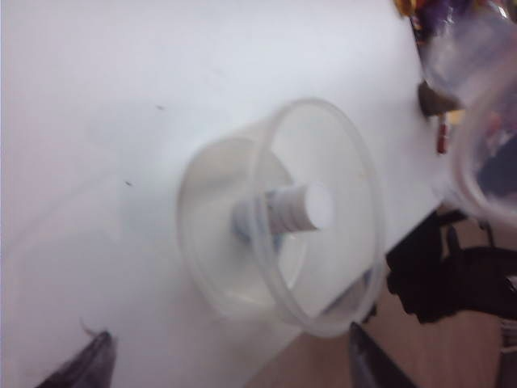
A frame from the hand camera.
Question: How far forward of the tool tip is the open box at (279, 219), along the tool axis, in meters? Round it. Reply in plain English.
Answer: The fingertips would come level with the open box at (279, 219) after a forward move of 0.14 m.

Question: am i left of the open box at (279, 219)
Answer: yep

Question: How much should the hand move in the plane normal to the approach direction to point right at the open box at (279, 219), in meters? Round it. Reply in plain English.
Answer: The alignment correction needed for the open box at (279, 219) in gripper coordinates is 0.02 m to the right and 0.05 m down.

